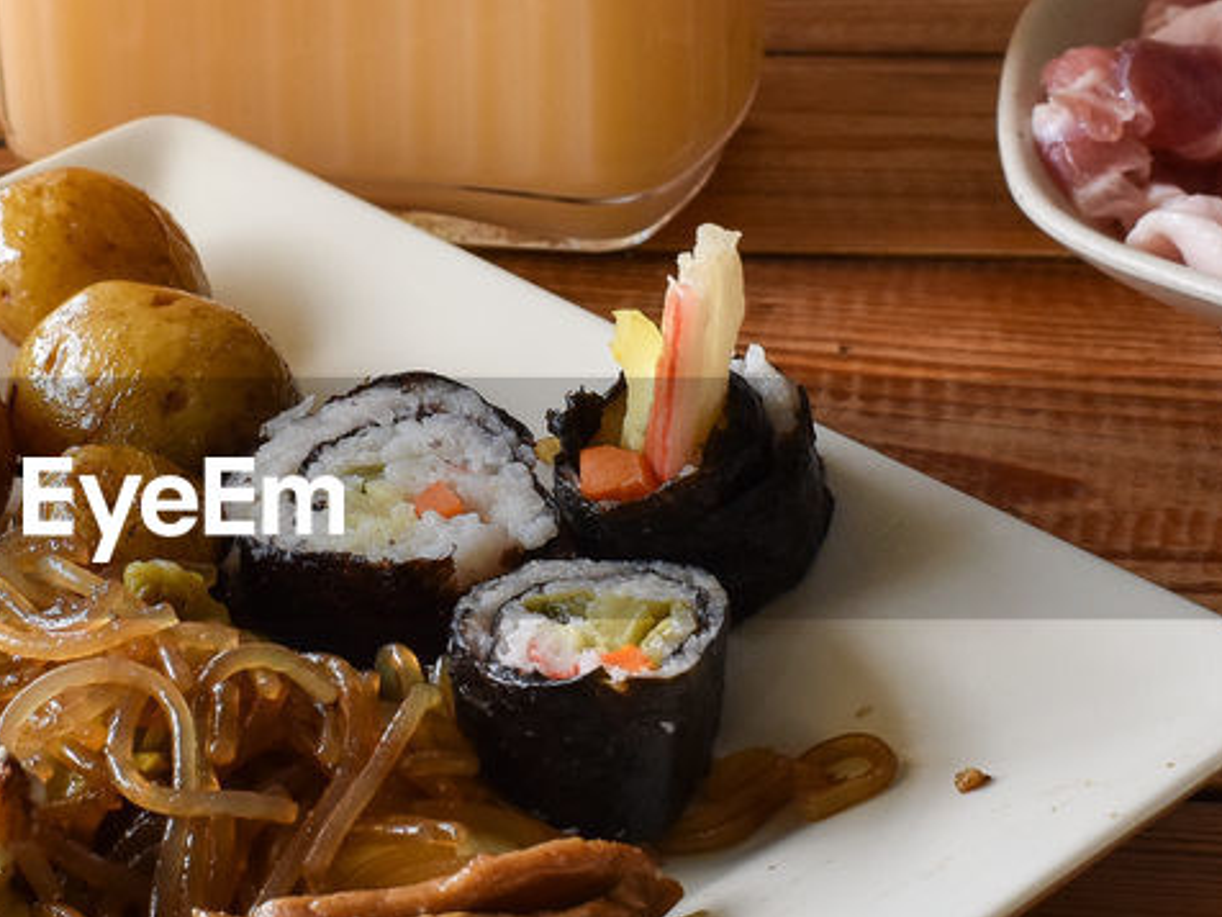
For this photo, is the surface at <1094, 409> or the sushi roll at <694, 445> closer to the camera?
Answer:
The sushi roll at <694, 445>
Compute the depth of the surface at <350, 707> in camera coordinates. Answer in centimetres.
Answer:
59.0 cm
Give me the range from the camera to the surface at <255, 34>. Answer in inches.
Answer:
29.5 in
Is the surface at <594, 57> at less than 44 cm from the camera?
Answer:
No
